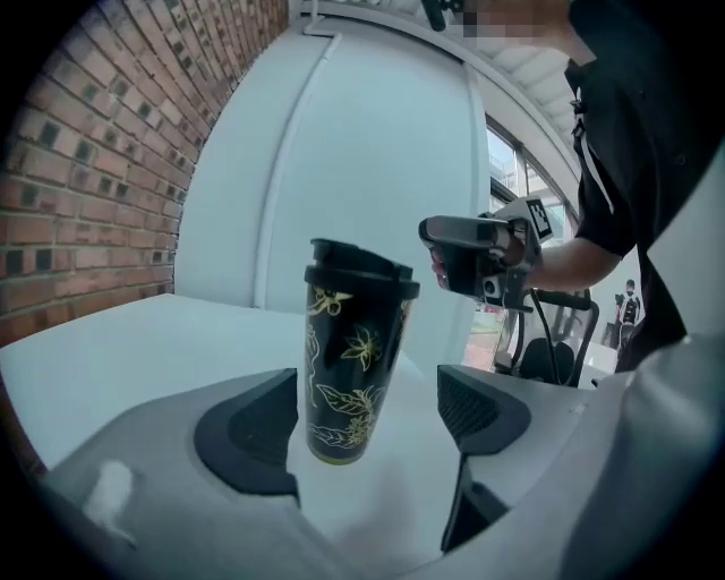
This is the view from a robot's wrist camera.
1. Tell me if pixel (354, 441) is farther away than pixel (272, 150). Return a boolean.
False
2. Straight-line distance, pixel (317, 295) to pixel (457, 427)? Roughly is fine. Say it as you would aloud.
Ten centimetres
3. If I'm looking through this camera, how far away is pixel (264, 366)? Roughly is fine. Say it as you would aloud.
Twenty-eight centimetres
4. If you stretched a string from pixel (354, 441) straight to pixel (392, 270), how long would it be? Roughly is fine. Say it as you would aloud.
Fourteen centimetres
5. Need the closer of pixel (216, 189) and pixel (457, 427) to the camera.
Pixel (457, 427)
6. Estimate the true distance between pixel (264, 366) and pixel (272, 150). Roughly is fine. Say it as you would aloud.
Seventy-three centimetres
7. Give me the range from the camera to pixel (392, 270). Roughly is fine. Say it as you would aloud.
Ten centimetres
